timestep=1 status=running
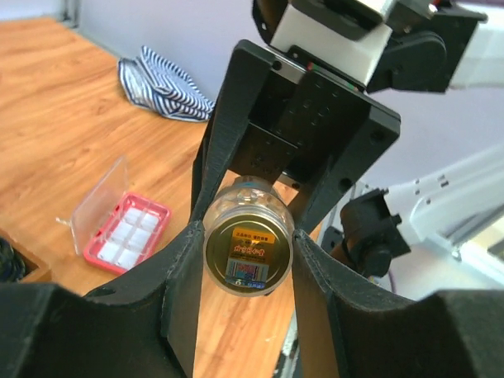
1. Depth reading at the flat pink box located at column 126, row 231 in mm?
395 mm
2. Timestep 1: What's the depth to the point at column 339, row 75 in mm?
180 mm
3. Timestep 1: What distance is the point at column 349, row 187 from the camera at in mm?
189 mm
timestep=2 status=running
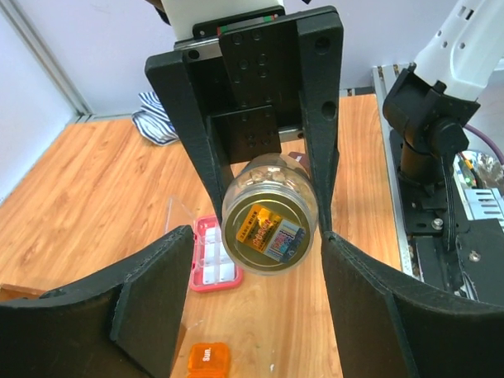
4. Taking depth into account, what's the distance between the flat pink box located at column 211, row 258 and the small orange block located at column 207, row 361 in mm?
134 mm
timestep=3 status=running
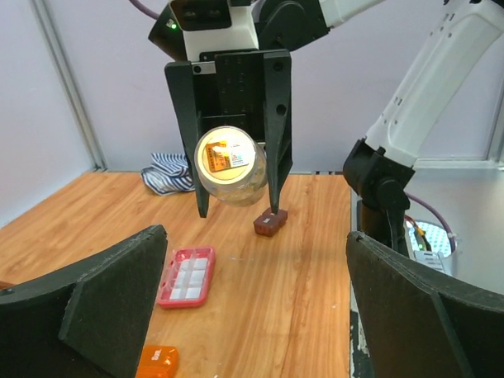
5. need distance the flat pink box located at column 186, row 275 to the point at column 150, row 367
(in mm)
154 mm
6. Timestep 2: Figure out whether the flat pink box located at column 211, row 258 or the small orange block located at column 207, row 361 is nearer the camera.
the small orange block
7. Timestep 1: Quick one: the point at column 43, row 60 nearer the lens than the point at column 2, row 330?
no
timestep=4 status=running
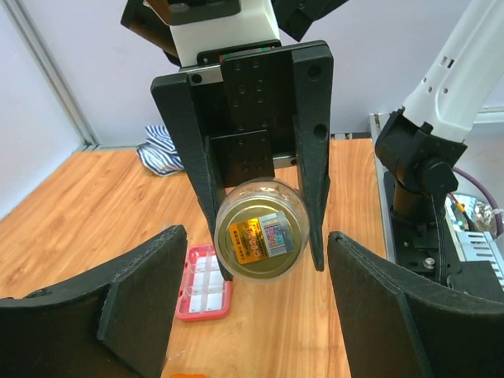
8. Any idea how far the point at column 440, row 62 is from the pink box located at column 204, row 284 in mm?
373 mm
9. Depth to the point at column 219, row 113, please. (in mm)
204 mm
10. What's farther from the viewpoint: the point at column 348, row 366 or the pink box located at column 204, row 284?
the pink box located at column 204, row 284
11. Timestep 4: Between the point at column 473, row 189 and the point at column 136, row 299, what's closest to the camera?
the point at column 136, row 299
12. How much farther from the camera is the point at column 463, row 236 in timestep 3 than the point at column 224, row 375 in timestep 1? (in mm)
160 mm
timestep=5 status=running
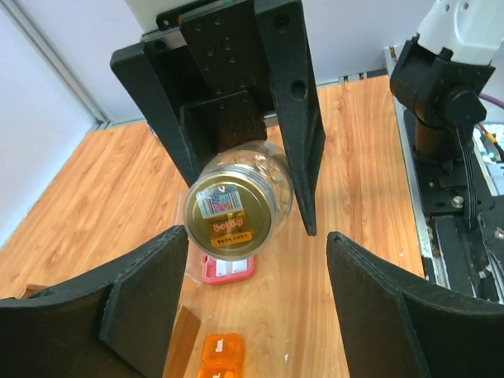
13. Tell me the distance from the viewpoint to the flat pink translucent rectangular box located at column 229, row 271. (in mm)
399 mm
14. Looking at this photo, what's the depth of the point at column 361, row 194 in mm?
421 mm
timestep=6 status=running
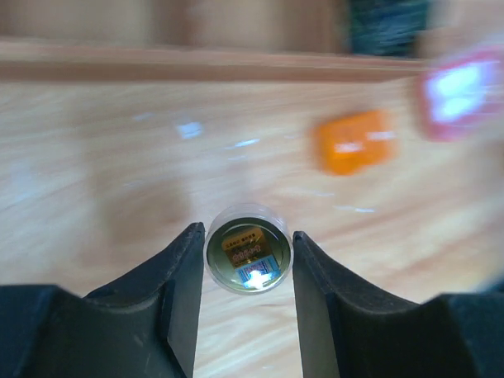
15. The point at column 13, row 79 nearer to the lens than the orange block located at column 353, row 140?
yes
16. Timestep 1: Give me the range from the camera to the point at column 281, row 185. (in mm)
599 mm
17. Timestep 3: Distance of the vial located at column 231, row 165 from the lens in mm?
200 mm
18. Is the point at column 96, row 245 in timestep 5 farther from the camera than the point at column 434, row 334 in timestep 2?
yes
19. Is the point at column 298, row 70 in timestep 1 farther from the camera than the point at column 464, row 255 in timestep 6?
no
